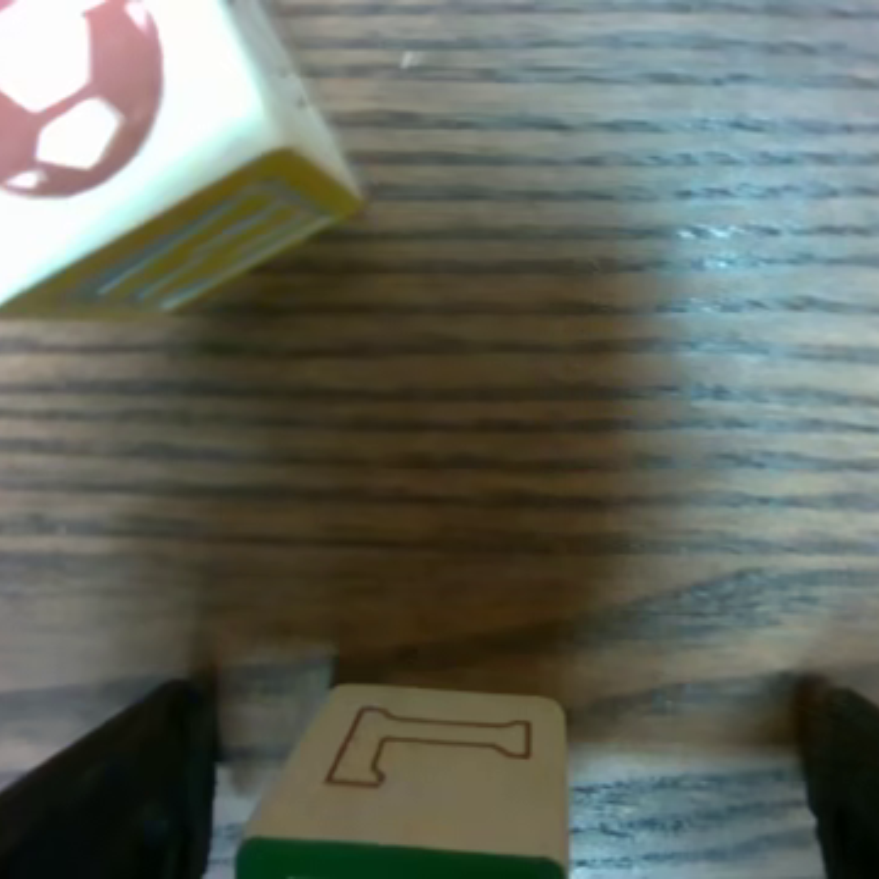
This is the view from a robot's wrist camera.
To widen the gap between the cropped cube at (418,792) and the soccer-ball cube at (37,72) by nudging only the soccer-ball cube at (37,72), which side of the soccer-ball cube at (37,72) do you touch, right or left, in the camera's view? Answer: Right.
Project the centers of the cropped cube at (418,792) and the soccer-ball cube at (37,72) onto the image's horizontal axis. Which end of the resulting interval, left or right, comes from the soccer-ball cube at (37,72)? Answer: Left.
